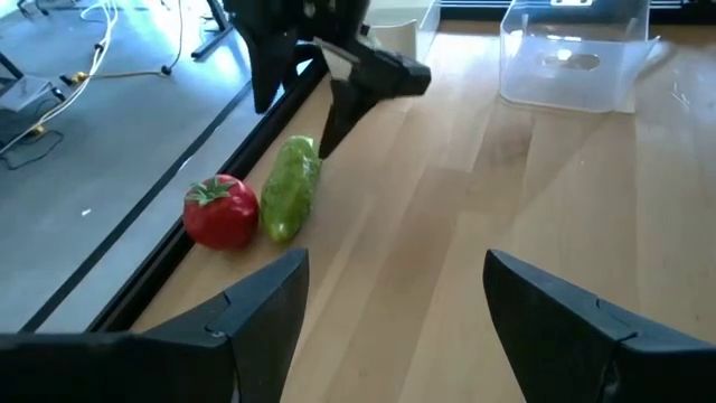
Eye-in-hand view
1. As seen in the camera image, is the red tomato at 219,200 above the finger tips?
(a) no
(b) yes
(b)
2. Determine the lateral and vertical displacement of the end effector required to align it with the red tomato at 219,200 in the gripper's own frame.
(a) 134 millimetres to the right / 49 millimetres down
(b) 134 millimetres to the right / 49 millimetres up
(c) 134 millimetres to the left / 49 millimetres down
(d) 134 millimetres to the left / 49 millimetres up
(c)
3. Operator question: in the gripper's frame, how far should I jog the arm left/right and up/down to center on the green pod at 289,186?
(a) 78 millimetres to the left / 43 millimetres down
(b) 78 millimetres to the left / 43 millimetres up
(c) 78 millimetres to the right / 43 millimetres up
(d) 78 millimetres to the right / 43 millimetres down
(a)
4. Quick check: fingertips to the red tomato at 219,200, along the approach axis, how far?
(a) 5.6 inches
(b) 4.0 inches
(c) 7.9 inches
(c)
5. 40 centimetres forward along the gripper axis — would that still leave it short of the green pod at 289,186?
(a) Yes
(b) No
(b)
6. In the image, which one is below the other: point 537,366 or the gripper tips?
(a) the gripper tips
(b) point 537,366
(b)
